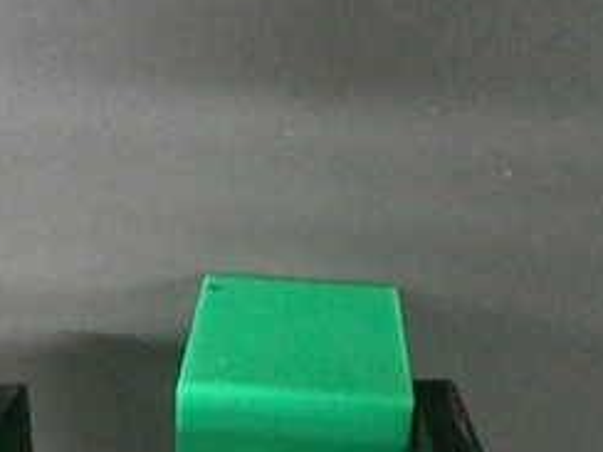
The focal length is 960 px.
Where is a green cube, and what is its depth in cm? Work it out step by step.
Pixel: (292, 431)
Opposite edges: (174, 421), (411, 439)
Apparent size = sqrt((411 - 174)^2 + (439 - 421)^2) = 238 px
Actual size ≈ 3.4 cm
Distance = focal length * actual size / apparent size = 960 * 3.4 / 238 = 13.7 cm
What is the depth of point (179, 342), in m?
0.17
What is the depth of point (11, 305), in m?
0.17
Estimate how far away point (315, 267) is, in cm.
16.6
